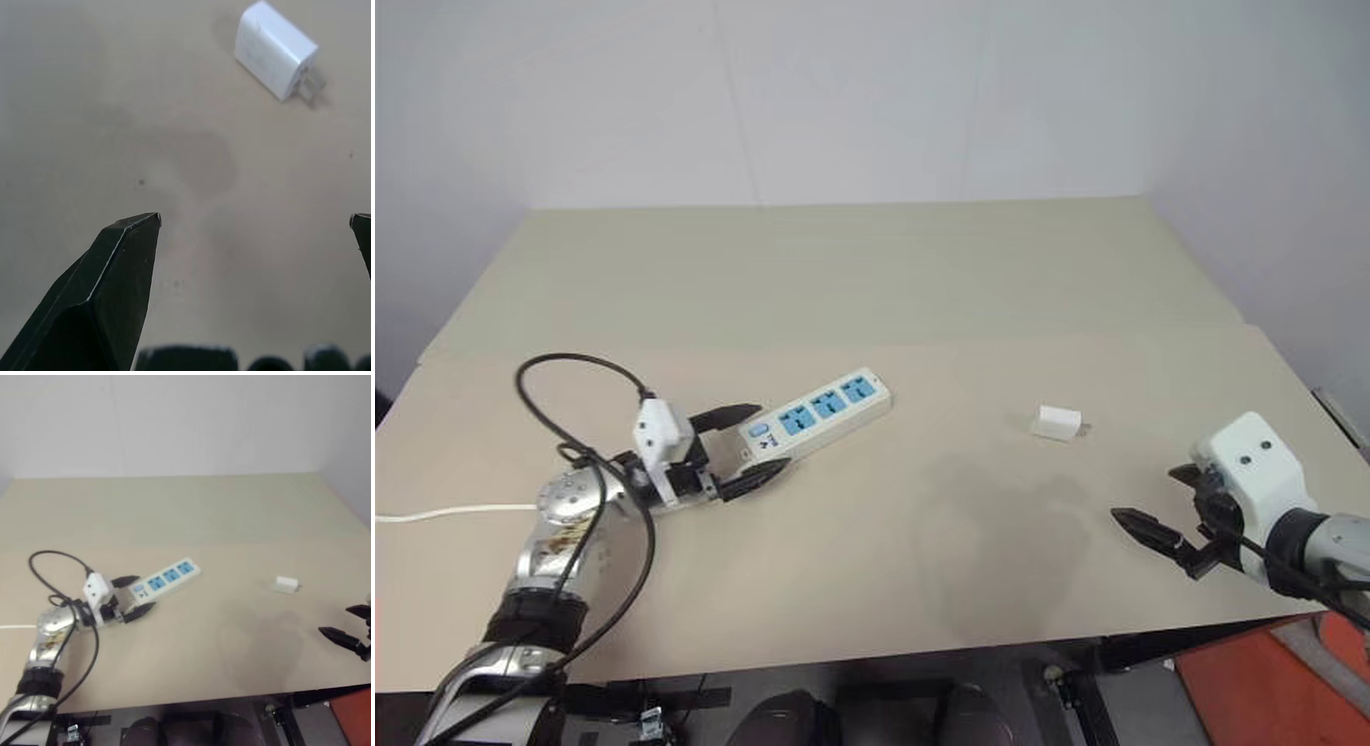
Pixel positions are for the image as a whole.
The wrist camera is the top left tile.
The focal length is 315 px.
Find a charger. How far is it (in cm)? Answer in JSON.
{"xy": [275, 49], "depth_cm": 18.5}
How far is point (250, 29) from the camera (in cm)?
18.7
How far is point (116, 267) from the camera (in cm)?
6.6
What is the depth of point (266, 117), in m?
0.203
